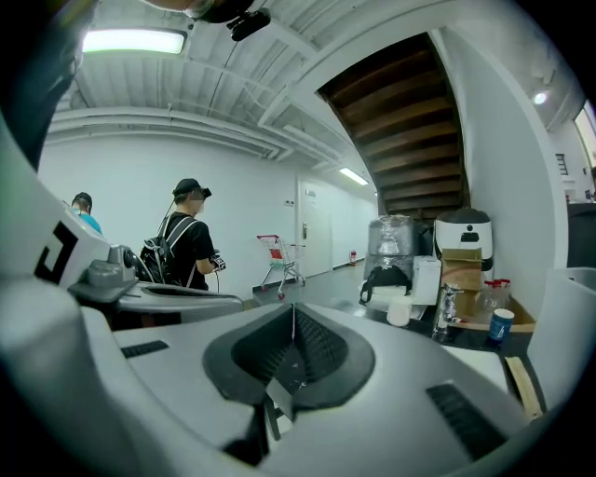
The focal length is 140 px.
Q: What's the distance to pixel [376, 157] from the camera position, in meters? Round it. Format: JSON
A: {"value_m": 1.61}
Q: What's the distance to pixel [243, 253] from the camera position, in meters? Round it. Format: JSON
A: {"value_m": 1.98}
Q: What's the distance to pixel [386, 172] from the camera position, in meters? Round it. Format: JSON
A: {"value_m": 1.71}
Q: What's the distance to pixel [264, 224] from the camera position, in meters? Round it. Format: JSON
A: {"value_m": 2.21}
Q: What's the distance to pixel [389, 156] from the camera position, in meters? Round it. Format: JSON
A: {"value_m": 1.52}
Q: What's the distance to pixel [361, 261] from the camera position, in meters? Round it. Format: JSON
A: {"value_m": 4.18}
